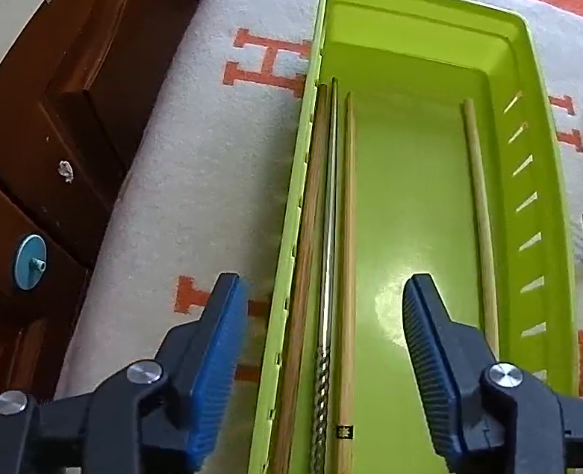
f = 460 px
(1) Depth estimate for the spot at pixel (x=316, y=46), please.
Solution: 18.9 cm
(2) Which is the closer of the two, the spot at pixel (x=270, y=34) or the spot at pixel (x=513, y=170)?
Solution: the spot at pixel (x=513, y=170)
(3) Can you tell how much farther the camera is from the spot at pixel (x=388, y=95) than from the spot at pixel (x=327, y=269)?
Solution: 4.2 cm
(4) Where along the depth axis is the spot at pixel (x=390, y=327), counting from the camera?
Solution: 19.4 cm
(5) Quick one: depth of the spot at pixel (x=210, y=21)?
Solution: 25.2 cm
(6) Distance from the spot at pixel (x=513, y=170) to the spot at pixel (x=316, y=46)?
Solution: 11.6 cm
